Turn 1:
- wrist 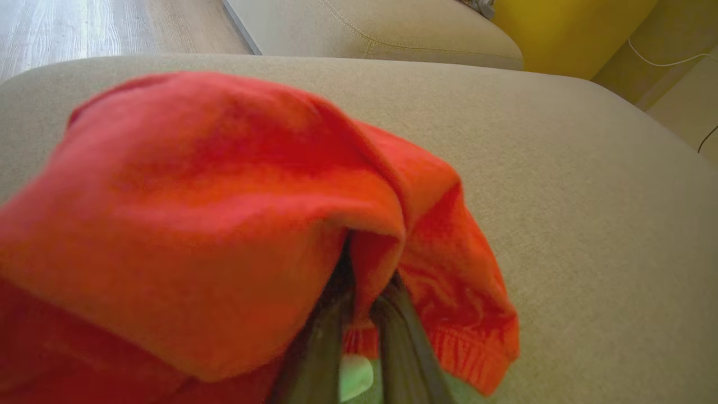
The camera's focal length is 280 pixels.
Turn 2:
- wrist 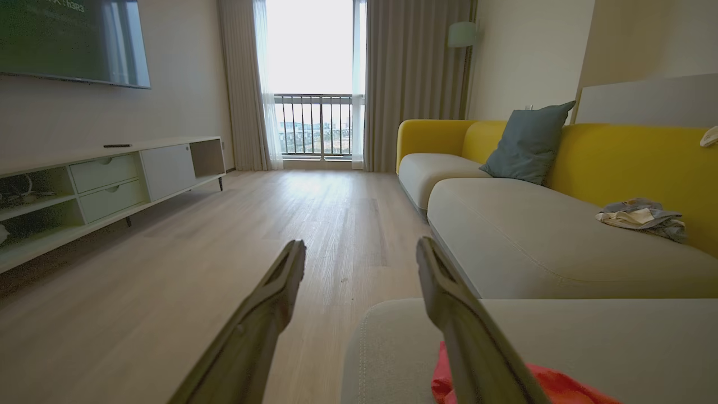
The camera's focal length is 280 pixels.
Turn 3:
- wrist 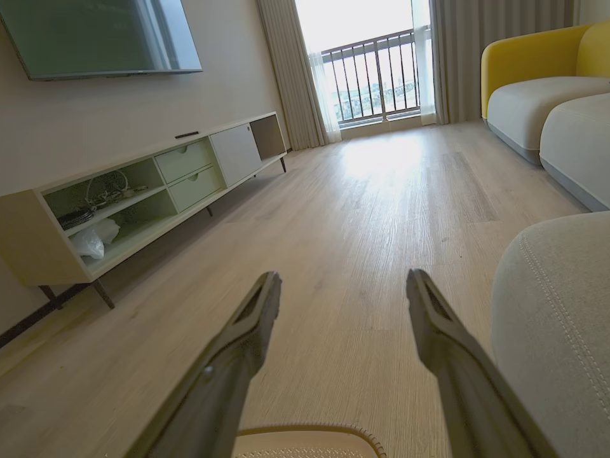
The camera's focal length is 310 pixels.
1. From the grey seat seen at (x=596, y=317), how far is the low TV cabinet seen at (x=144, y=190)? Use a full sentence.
In the real scene, the grey seat seen at (x=596, y=317) and the low TV cabinet seen at (x=144, y=190) are separated by 165.4 cm, point to point.
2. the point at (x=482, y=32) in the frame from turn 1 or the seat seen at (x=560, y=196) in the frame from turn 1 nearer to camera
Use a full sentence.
When the point at (x=482, y=32) in the frame from turn 1 and the seat seen at (x=560, y=196) in the frame from turn 1 are compared by distance to the camera, the closer is the seat seen at (x=560, y=196) in the frame from turn 1.
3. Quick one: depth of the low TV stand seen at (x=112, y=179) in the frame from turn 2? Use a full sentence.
The camera is separated from the low TV stand seen at (x=112, y=179) in the frame from turn 2 by 142.5 cm.
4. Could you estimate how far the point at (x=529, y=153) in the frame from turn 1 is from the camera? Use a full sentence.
From the look of it, the point at (x=529, y=153) in the frame from turn 1 is 27.1 cm from the camera.
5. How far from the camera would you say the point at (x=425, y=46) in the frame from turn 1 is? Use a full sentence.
Measured from the camera, the point at (x=425, y=46) in the frame from turn 1 is 48.8 cm away.
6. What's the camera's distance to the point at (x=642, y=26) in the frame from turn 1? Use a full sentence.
In camera coordinates, the point at (x=642, y=26) in the frame from turn 1 has a depth of 67.4 cm.
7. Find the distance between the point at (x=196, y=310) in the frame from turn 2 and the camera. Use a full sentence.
The distance from the camera to the point at (x=196, y=310) in the frame from turn 2 is 100.3 cm.
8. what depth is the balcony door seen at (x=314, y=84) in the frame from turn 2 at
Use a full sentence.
Measured from the camera, the balcony door seen at (x=314, y=84) in the frame from turn 2 is 342.4 cm away.
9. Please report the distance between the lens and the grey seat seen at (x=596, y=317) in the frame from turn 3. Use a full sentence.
The distance from the camera to the grey seat seen at (x=596, y=317) in the frame from turn 3 is 27.2 cm.
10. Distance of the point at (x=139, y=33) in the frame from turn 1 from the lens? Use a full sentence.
Along the camera's viewing axis, the point at (x=139, y=33) in the frame from turn 1 is 89.6 cm out.
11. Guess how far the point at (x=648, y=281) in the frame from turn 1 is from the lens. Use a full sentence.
In camera coordinates, the point at (x=648, y=281) in the frame from turn 1 has a depth of 20.3 cm.
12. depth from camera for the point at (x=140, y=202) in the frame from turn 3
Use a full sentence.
The range from the camera to the point at (x=140, y=202) in the frame from turn 3 is 165.6 cm.
